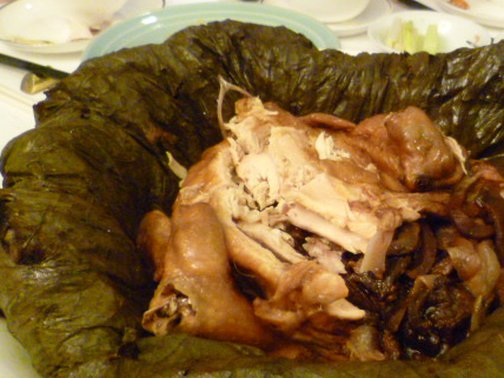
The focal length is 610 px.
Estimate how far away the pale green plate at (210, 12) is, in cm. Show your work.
Opposite edges: (85, 50), (338, 38)
Actual span ≈ 23.3 cm
Span in pixels = √((338 − 85)² + (50 − 38)²) = 253 px
Distance = focal length × actual span ÷ span in pixels = 610 × 23.3 ÷ 253 = 56.2 cm
